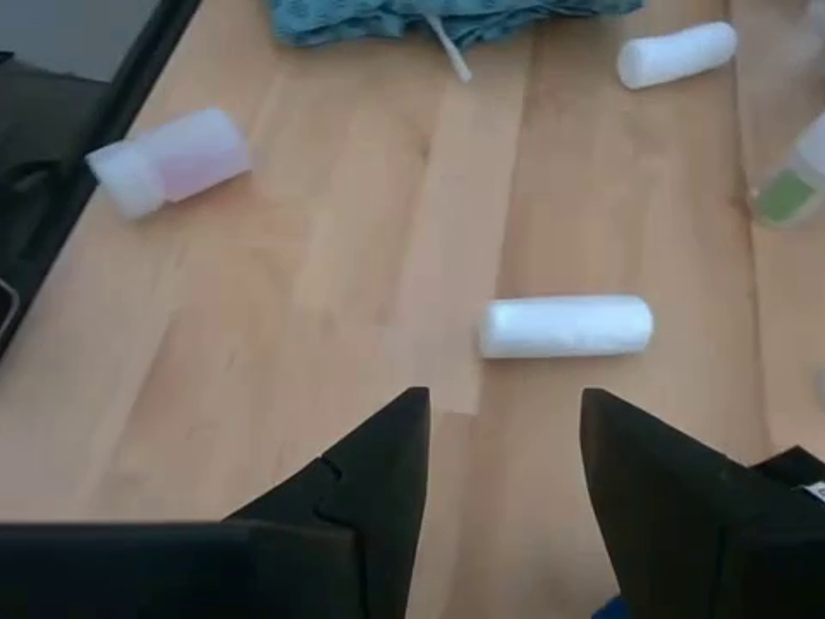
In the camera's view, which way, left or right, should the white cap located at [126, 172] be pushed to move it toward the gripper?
right
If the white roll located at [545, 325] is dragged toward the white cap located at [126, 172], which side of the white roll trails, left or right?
right
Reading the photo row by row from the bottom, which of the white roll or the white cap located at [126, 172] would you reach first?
the white roll
